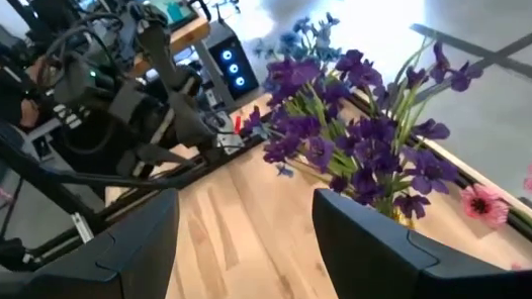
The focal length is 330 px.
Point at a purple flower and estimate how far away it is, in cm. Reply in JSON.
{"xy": [412, 203], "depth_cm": 30.0}
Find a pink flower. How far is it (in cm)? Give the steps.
Pixel: (483, 206)
Opposite edges: (477, 218), (492, 190)
Size in the image = sqrt((492 - 477)^2 + (218 - 190)^2) = 32 px
Physical size ≈ 5.0 cm
Depth = focal length * physical size / size in the image = 330 * 5.0 / 32 = 51.6 cm
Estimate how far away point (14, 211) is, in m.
2.999
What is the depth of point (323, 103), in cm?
35.3
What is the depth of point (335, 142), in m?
0.331
